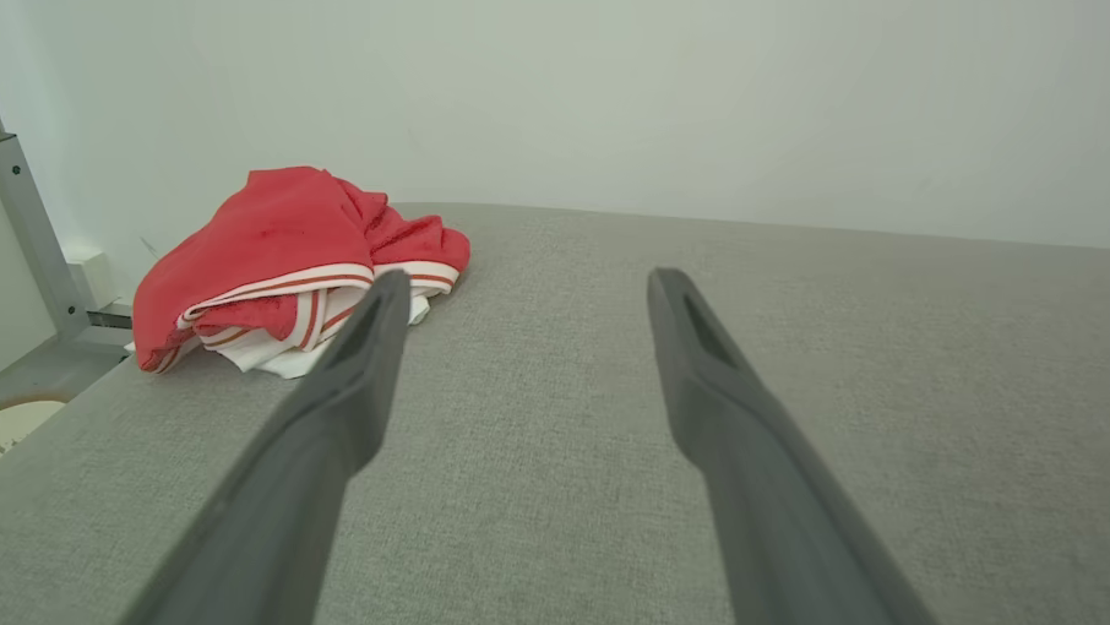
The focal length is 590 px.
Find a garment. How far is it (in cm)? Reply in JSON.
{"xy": [275, 265], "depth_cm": 34.9}
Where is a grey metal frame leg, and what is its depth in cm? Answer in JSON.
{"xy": [32, 235], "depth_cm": 85.9}
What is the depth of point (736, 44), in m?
0.62
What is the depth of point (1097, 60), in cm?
54.5
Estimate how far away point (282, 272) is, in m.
0.34
